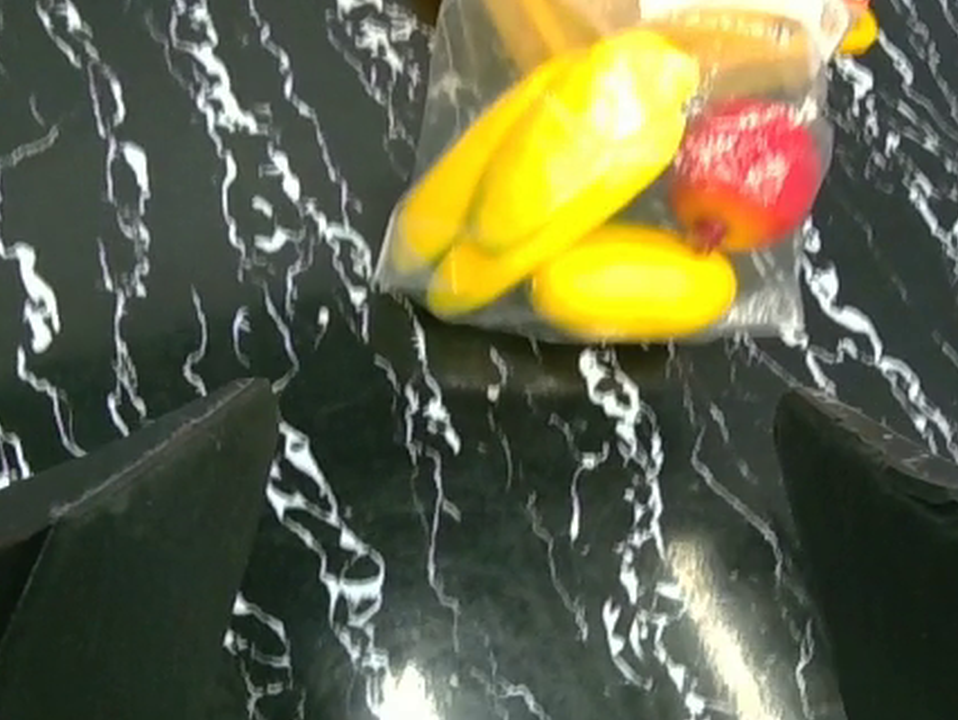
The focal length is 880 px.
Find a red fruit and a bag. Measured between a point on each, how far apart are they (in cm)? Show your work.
Red fruit: pixel (749, 165), depth ~ 41.9 cm
Bag: pixel (626, 142), depth ~ 38.9 cm
Gap in the image plane ~ 6.2 cm
Depth gap = 41.9 - 38.9 = 3.0 cm
Distance = sqrt(gap in the image plane**2 + depth gap**2) = sqrt(6.2**2 + 3.0**2) = 6.9 cm
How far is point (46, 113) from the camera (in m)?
0.433
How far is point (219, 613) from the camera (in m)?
0.122
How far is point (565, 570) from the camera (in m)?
0.402
